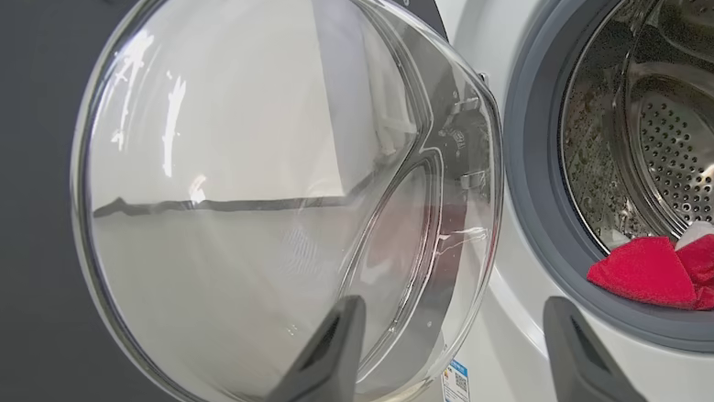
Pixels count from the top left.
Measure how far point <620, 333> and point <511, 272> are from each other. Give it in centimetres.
14.4 cm.
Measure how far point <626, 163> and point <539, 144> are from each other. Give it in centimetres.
35.6 cm.
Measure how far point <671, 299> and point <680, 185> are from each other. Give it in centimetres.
37.3 cm.
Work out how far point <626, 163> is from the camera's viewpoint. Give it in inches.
28.1 in.
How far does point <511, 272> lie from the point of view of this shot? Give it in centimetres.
50.1 cm.
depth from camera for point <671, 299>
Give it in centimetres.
36.5 cm.
